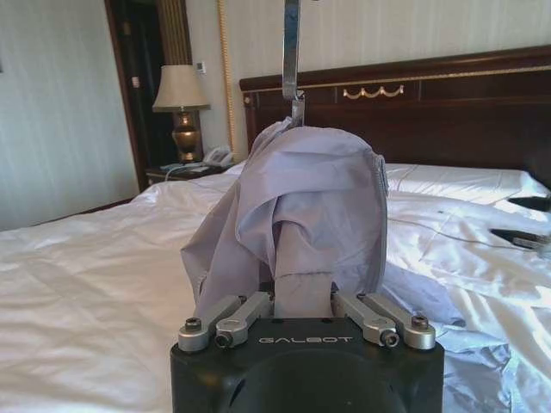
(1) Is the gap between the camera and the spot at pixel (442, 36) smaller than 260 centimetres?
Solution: yep
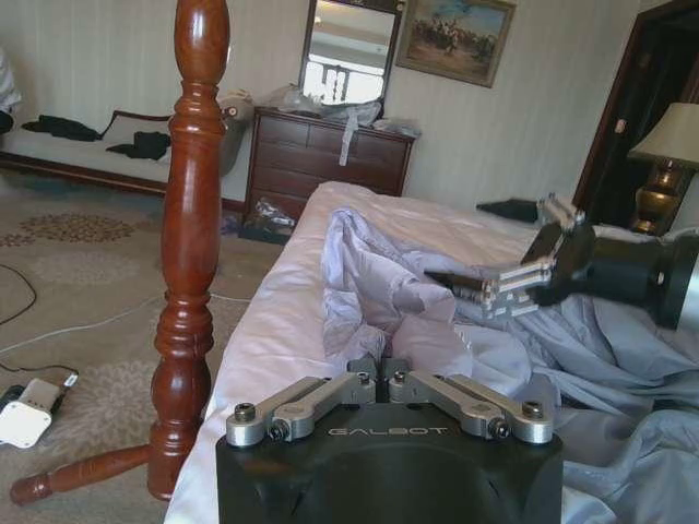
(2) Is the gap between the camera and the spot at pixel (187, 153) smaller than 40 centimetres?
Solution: nope
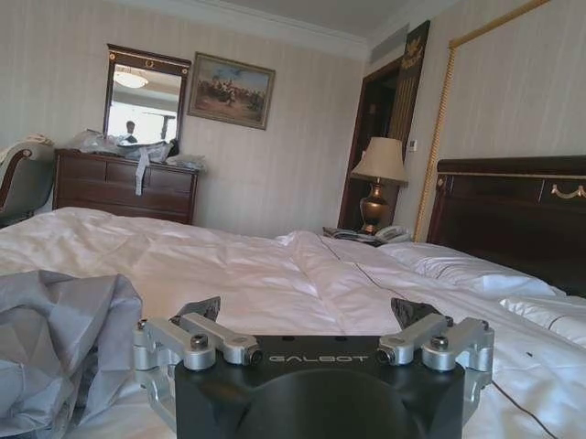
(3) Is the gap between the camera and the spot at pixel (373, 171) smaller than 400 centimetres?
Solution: yep
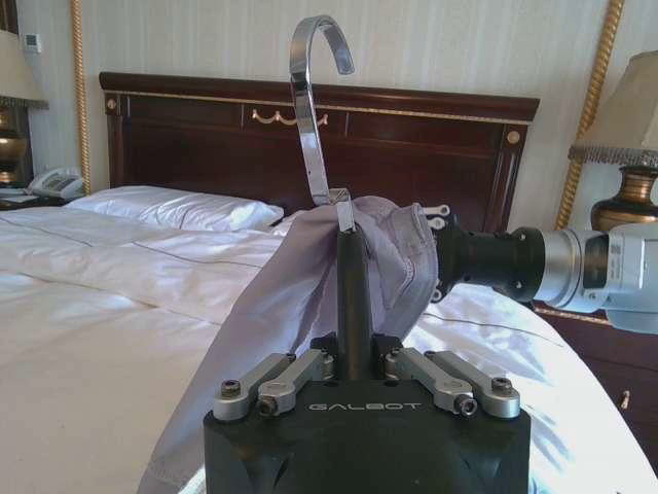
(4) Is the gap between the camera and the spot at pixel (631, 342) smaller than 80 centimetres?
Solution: nope
